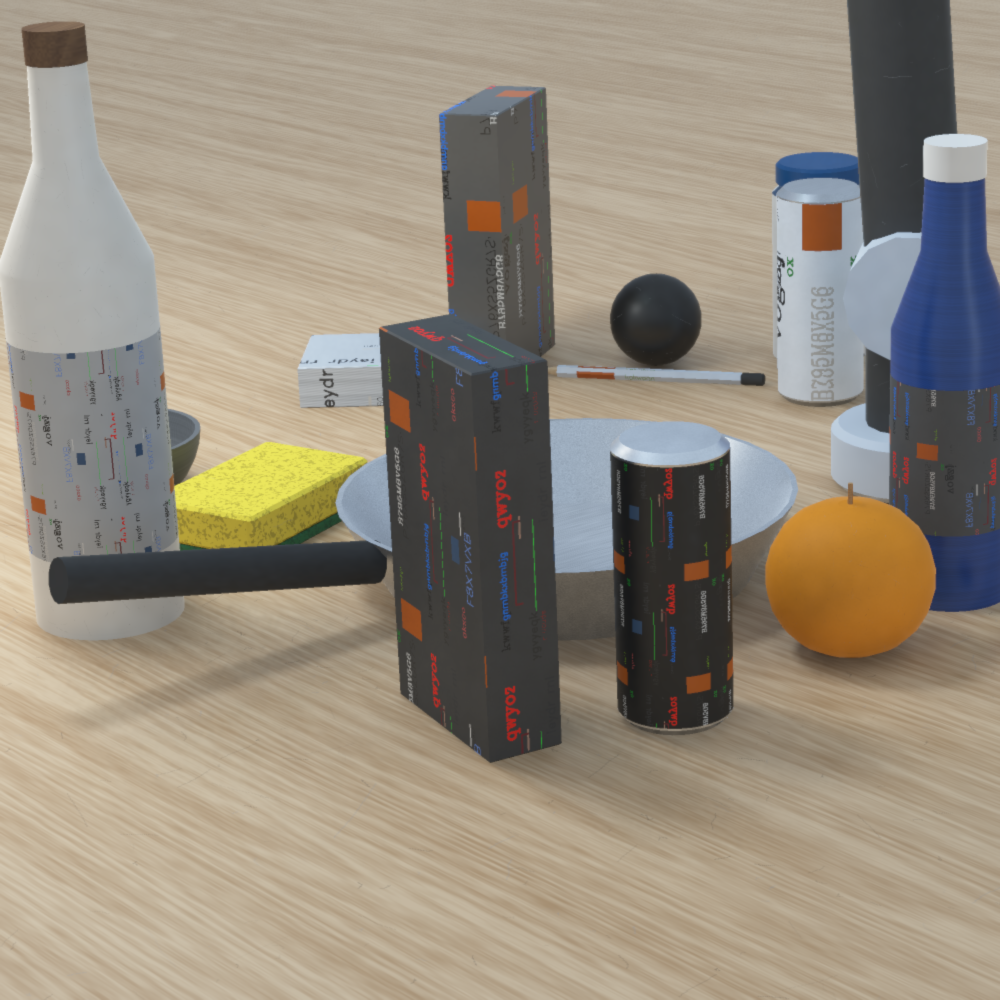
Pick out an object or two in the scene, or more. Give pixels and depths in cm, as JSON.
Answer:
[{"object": "can", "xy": [817, 291], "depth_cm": 160.3}, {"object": "bottle", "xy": [84, 354], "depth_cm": 127.3}]

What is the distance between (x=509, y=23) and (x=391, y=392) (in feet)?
6.284

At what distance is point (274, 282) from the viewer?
1.973 m

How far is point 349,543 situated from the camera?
51.35 inches

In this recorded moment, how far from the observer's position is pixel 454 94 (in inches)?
103.96

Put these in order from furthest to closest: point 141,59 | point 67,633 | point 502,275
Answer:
1. point 141,59
2. point 502,275
3. point 67,633

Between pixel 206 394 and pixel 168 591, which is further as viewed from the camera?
pixel 206 394

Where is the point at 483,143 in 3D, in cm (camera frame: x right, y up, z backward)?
(-1.0, 22.3, -165.2)

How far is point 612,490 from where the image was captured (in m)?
1.167

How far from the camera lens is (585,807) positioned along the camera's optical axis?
44.20 inches

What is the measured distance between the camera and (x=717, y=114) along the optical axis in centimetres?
249.2

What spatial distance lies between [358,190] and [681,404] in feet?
2.228

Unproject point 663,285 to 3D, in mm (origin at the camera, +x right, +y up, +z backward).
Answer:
(106, 138, -1702)

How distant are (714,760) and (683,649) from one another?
0.167ft

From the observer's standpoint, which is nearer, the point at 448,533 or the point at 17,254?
the point at 448,533

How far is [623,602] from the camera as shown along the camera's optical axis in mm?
1176

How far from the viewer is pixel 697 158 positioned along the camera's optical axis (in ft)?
7.595

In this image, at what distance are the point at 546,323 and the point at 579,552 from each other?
1.284ft
